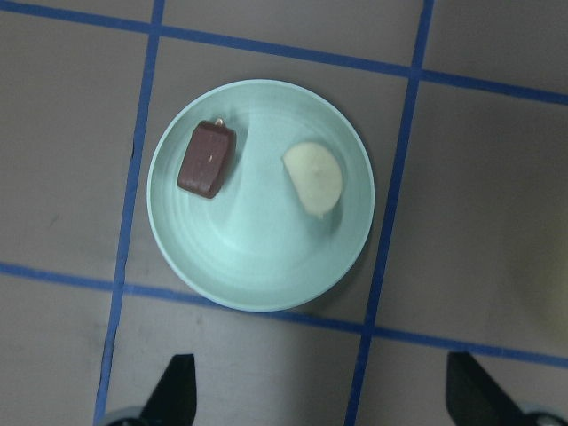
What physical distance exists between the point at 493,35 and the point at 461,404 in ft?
1.014

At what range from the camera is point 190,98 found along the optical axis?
33.7cm

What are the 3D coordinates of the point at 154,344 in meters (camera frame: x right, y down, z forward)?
(-0.112, 0.111, 0.345)

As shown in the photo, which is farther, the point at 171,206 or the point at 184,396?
the point at 171,206

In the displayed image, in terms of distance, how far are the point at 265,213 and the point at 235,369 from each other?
0.440ft

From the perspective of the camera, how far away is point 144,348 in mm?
345

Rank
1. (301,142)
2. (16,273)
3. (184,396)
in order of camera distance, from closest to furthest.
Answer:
(184,396), (301,142), (16,273)

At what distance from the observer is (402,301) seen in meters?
0.344

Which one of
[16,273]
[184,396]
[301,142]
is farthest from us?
[16,273]

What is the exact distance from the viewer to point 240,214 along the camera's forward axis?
0.337 meters

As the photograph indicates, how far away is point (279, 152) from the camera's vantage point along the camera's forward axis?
1.087 feet

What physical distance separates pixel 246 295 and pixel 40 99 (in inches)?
9.25

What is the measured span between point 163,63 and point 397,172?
21.2 cm

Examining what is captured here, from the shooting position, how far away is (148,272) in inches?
13.46

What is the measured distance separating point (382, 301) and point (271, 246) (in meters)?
0.104

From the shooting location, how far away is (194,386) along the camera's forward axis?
14.5cm

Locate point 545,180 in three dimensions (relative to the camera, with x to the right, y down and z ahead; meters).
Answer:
(0.214, -0.026, 0.339)

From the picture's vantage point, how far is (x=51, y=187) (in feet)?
1.122

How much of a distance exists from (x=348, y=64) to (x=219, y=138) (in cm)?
12.2

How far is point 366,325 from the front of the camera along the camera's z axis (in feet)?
1.128

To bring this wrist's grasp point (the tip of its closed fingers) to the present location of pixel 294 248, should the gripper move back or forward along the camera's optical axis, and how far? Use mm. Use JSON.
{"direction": "forward", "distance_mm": 177}

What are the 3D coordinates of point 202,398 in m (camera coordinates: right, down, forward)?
(-0.072, 0.157, 0.347)

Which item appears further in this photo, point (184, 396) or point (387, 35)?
point (387, 35)

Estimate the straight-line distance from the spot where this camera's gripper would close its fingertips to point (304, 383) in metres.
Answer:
0.204

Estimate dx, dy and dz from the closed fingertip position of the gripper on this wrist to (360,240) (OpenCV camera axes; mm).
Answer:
(47, -36, 169)

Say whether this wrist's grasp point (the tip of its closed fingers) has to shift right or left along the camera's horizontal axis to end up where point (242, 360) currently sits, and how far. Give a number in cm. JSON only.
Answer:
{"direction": "left", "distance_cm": 5.0}
